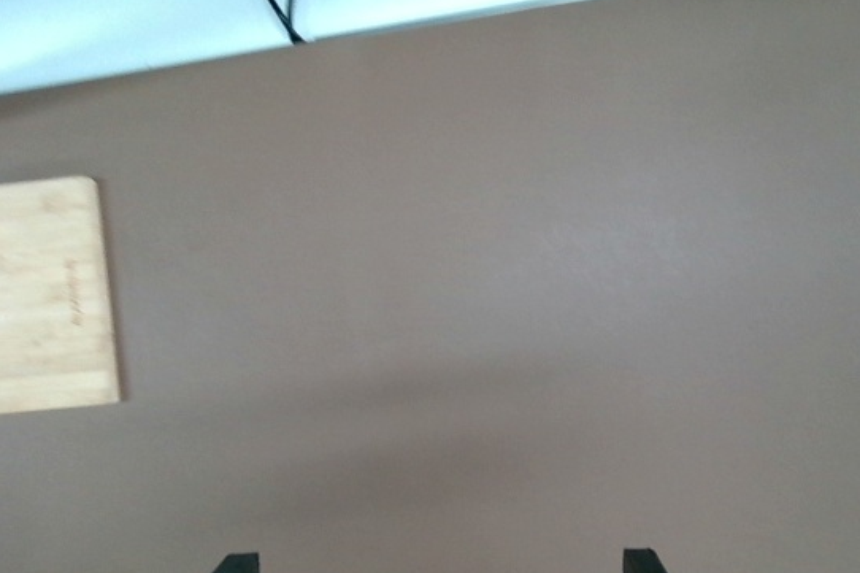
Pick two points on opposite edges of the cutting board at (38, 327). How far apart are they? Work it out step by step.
Physical size: about 23.9 cm
Opposite edges: (25, 182), (46, 409)
Apparent size = sqrt((46 - 25)^2 + (409 - 182)^2) = 228 px
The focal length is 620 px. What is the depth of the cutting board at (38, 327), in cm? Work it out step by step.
Depth = focal length * physical size / apparent size = 620 * 23.9 / 228 = 65.0 cm
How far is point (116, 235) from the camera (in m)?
0.647
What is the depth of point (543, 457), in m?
0.625
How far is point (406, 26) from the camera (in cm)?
61.6
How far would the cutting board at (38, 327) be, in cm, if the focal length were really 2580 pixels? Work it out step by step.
Depth = focal length * physical size / apparent size = 2580 * 23.9 / 228 = 270.4 cm
